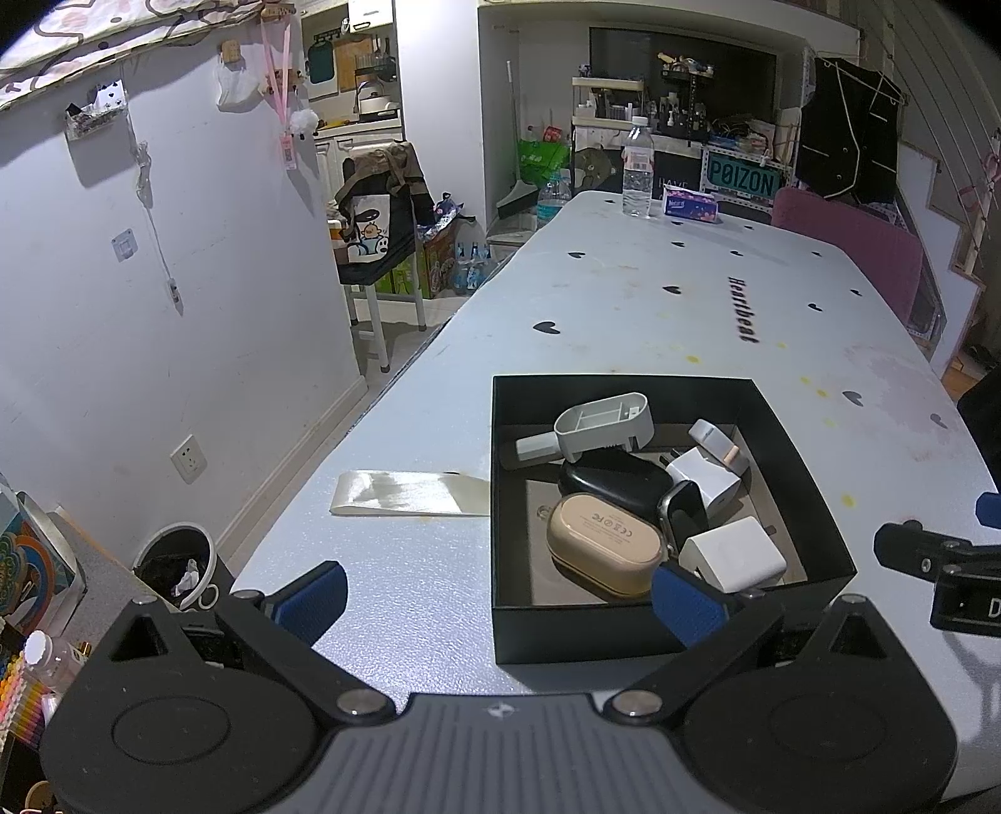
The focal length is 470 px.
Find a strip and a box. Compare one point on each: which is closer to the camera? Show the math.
Strip: at (410, 493), depth ≈ 32.4 cm
Box: at (626, 633), depth ≈ 21.4 cm
Compare the depths: 21.4 < 32.4
Closer: box
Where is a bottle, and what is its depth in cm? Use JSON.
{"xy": [637, 168], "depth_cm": 78.5}
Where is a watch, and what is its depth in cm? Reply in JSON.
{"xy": [685, 511], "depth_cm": 27.3}
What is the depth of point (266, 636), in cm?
7.2
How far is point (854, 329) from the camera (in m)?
0.54
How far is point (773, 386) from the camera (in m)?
0.43
